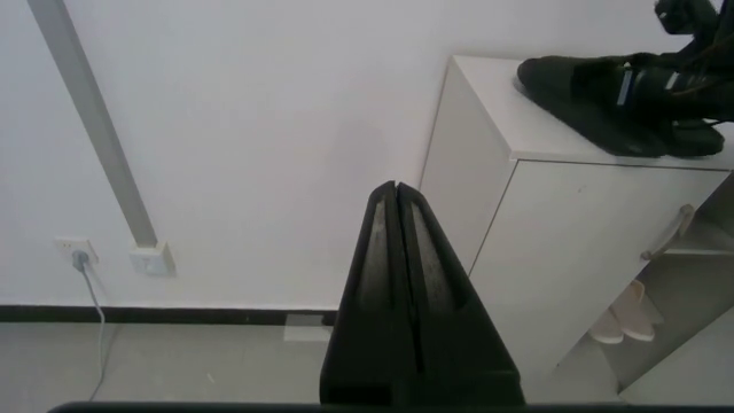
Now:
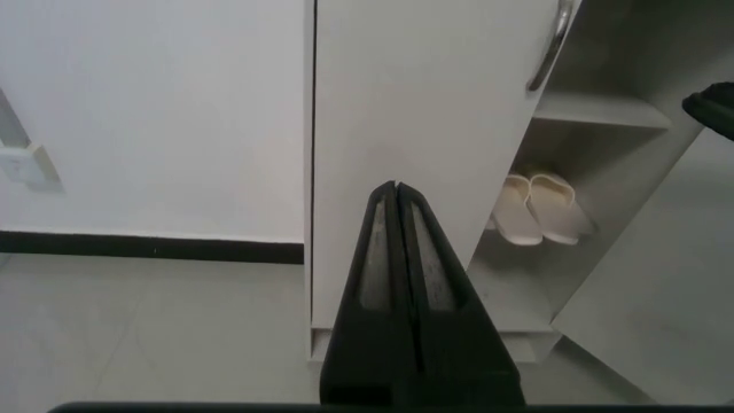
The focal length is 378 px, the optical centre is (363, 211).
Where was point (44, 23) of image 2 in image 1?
[193, 159]
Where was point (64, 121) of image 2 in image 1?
[193, 226]
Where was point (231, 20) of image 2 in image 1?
[356, 153]
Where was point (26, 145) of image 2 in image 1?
[155, 244]
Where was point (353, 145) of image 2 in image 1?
[501, 303]
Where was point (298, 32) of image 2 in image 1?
[414, 161]
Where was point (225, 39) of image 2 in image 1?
[348, 166]
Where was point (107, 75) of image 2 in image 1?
[238, 193]
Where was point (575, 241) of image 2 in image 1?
[651, 337]
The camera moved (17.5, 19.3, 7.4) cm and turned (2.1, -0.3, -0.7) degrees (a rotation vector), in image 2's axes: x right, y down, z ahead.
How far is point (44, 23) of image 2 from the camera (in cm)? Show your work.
Match in image 1: (193, 159)
Lens distortion: small
Corrected for the turn = (193, 159) rotated by (-2.1, 0.3, 0.7) degrees = (197, 171)
Shift in x = 197 − 44 = 153 px
Pixels from centre = 197 − 363 = -166 px
Depth = (focal length × move right − pixels from centre × move ahead) / shift = (378 × 17.5 − (-166) × 7.4) / 153 = (6615 − (-1228.4)) / 153 = 7843.4 / 153 = 51.3 cm
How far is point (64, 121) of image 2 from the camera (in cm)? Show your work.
Match in image 1: (193, 226)
Lens distortion: small
Corrected for the turn = (193, 226) rotated by (-2.1, 0.3, 0.7) degrees = (195, 238)
Shift in x = 195 − 64 = 131 px
Pixels from centre = 195 − 363 = -168 px
Depth = (focal length × move right − pixels from centre × move ahead) / shift = (378 × 17.5 − (-168) × 7.4) / 131 = (6615 − (-1243.2)) / 131 = 7858.2 / 131 = 60.0 cm
